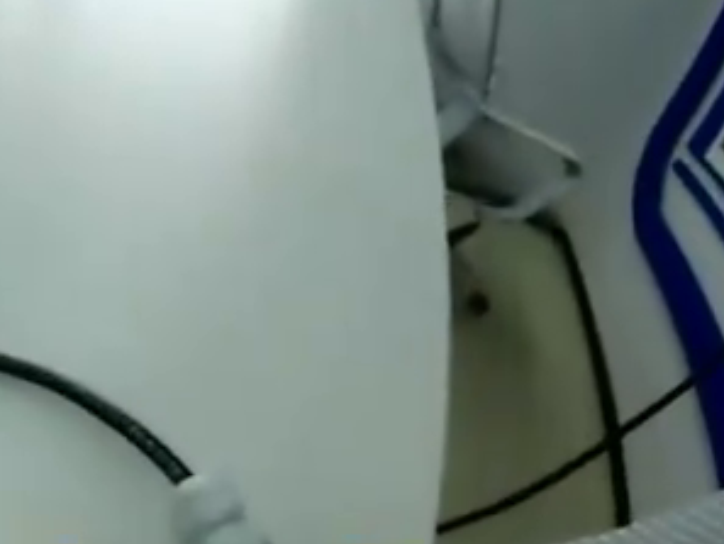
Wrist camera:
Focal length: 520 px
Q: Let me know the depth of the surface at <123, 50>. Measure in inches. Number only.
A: 12.8
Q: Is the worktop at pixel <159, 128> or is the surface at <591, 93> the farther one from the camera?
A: surface at <591, 93>
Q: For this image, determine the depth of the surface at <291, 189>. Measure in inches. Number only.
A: 10.8
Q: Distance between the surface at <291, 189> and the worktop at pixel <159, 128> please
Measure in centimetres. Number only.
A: 8.2
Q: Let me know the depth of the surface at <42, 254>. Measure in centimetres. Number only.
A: 17.1
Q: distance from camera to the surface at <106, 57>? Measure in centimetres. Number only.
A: 30.7
